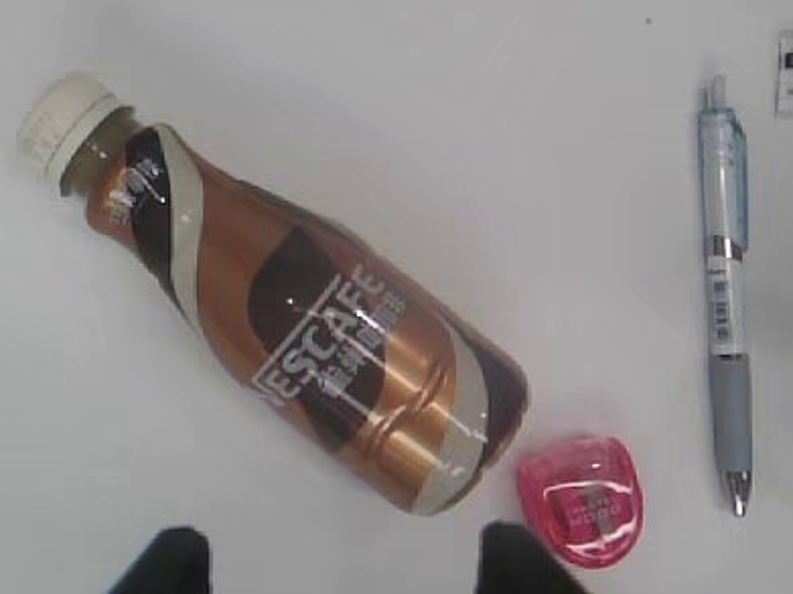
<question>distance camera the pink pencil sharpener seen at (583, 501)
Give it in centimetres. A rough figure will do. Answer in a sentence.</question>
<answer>Relative to the camera, the pink pencil sharpener seen at (583, 501) sits at a depth of 33 cm.</answer>
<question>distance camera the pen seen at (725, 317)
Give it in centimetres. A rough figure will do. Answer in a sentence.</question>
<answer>Relative to the camera, the pen seen at (725, 317) sits at a depth of 34 cm.</answer>
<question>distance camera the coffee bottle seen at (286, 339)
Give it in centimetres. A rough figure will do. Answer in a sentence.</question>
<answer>Relative to the camera, the coffee bottle seen at (286, 339) sits at a depth of 28 cm.</answer>
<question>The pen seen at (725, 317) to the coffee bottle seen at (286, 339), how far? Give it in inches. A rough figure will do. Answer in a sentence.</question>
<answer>The straight-line distance between the pen seen at (725, 317) and the coffee bottle seen at (286, 339) is 6 in.</answer>
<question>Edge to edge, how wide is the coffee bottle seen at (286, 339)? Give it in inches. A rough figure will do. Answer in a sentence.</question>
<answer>Side to side, the width of the coffee bottle seen at (286, 339) is about 2 in.</answer>
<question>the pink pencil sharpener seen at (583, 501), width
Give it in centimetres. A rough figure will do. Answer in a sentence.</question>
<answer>A grasp on the pink pencil sharpener seen at (583, 501) requires a jaw opening of about 4 cm.</answer>
